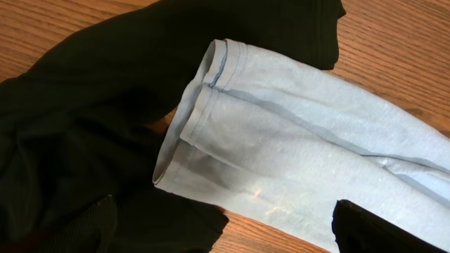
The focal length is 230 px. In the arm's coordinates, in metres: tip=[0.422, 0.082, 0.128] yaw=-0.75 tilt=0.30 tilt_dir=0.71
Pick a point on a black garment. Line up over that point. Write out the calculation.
Black garment: pixel (103, 85)
Where the gripper would land: (220, 146)
Error right in the image ≈ -0.098 m
Error up in the image ≈ 0.052 m
Image right, in the arm's axes = (cos(yaw), sin(yaw)) = (cos(-0.75), sin(-0.75)) = (0.732, -0.682)
Image up, in the arm's axes = (-sin(yaw), cos(yaw)) = (0.682, 0.732)
Move = error right × image right + error up × image up = -0.098 × (0.732, -0.682) + 0.052 × (0.682, 0.732) = (-0.036, 0.105) m
Target = tip + move = (0.422, 0.082) + (-0.036, 0.105) = (0.386, 0.187) m
Distance to move = √((-0.036)² + 0.105²) = 0.111 m
Lined up before moving (within 0.02 m)? 0.111 ≥ 0.02, so no
